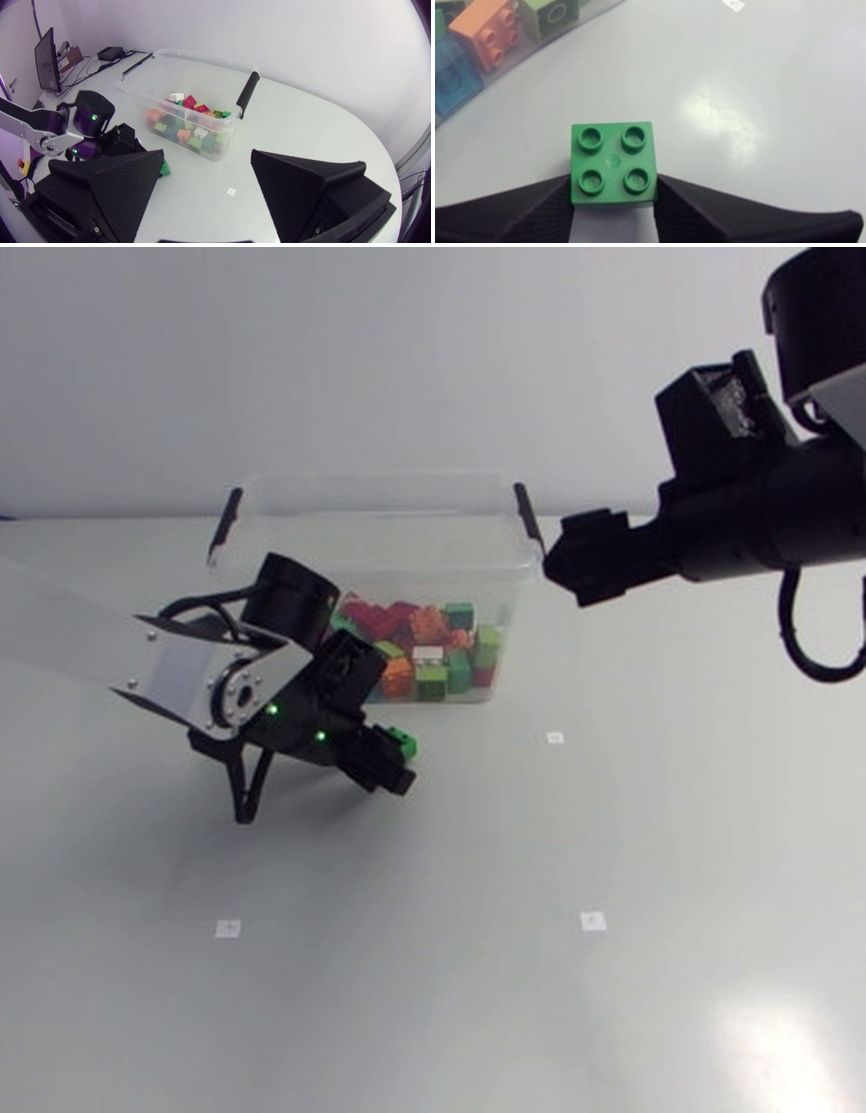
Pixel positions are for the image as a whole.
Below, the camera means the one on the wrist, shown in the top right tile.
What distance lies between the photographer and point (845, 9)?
0.812 ft

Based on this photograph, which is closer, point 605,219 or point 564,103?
point 605,219

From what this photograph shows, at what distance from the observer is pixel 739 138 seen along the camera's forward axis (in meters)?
0.150

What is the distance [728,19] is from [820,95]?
8.7 centimetres

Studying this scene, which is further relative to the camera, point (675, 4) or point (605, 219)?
point (675, 4)

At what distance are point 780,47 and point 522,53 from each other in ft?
0.570

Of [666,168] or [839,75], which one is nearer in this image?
[666,168]

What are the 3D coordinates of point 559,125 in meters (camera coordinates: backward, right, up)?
(-0.136, -0.045, -0.002)

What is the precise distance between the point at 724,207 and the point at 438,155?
0.440 ft

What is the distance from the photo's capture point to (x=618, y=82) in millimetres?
153

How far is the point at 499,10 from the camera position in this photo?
0.327 feet

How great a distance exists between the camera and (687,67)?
165 millimetres

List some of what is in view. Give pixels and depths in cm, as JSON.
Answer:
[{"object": "green duplo brick", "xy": [613, 157], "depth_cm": 10.4}]

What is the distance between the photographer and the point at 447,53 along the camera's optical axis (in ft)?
0.304

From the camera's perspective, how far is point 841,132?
0.168m

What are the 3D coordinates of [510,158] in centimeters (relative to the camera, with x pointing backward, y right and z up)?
(-12.4, -6.6, -1.9)

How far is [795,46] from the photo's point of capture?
0.194 meters

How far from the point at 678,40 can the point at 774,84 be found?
6.9 cm
